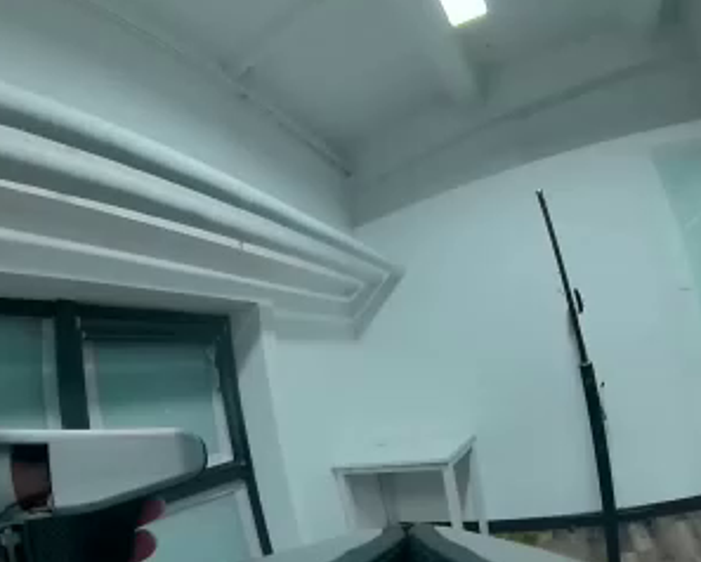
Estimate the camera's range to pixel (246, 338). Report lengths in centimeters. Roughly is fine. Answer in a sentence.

The estimated depth of pixel (246, 338) from the camera is 213cm.

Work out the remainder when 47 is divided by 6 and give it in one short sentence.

The remainder is 5.

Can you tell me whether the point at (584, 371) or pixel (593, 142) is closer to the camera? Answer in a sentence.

Of the two, the point at (584, 371) and pixel (593, 142), the one nearest the camera is the point at (584, 371).

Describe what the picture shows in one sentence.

A tilted view of a room with pale walls, white pipes running along the wall above a dark-framed window, a small white table in the corner and a tall black pole on the right.

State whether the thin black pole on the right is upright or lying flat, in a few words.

Roughly upright

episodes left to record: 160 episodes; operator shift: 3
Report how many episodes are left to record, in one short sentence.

There are 160 episodes left to record.

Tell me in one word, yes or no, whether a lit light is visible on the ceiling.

Yes

